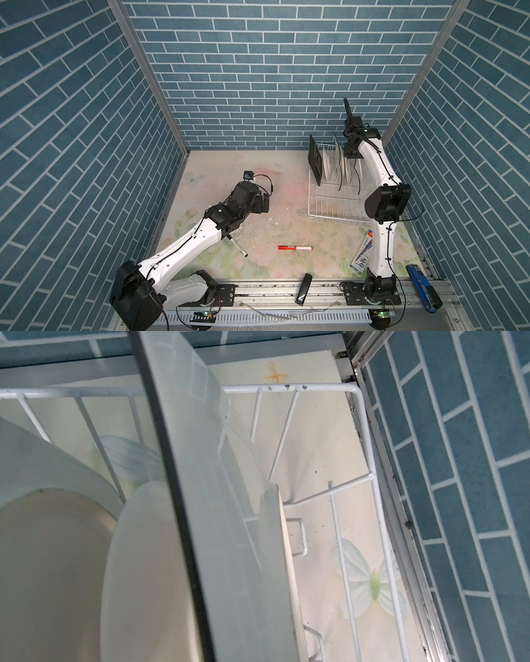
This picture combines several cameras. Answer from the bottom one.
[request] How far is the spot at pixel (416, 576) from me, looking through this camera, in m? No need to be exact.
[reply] It's about 0.39 m away.
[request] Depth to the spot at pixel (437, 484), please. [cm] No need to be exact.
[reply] 35 cm.
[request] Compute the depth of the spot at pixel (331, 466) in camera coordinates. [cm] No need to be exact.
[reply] It's 34 cm away.
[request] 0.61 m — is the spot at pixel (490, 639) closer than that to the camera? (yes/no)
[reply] Yes.
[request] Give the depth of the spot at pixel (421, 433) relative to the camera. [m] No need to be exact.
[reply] It's about 0.36 m away.
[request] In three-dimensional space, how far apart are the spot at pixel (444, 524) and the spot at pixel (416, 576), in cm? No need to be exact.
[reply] Around 8 cm, point to point.
